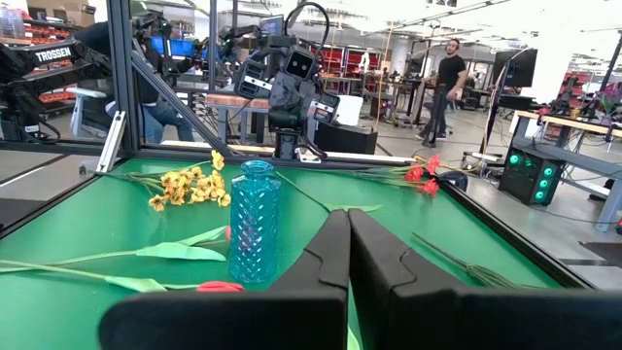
From the hand's current position, the stem at [35, 266] is to the left.
The remaining forward travel before the fingers are even with the stem at [35, 266] is 0.176 metres.
